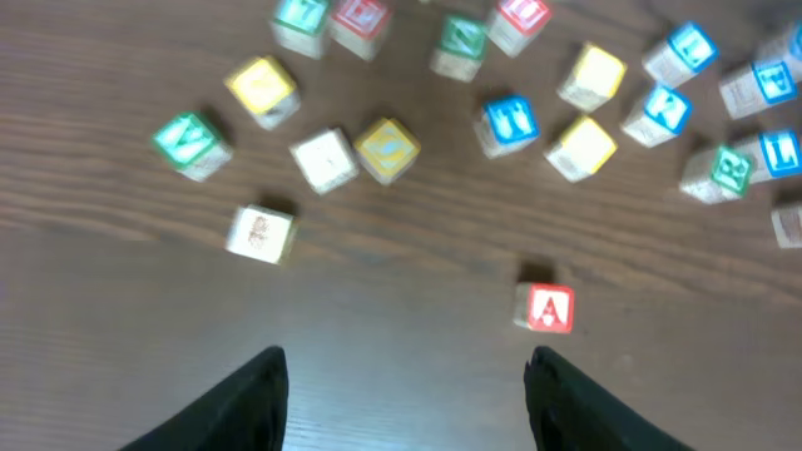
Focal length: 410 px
Where is the cube seen at (188, 142) left-right relative to the gripper fingers, and how far, in m?

0.139 left

What three-part shift, in the hand's frame, reaches the green block seen at (464, 39), in m?

0.043 right, then 0.064 up, then 0.247 forward

Determine if the end effector, advanced 0.4 m along its pointing direction, would still be short of the cube seen at (188, 142). Answer yes or no.

No

Up-down offset from the TCP line to the cube seen at (188, 142), per the wrist camera, in m?

0.006 up

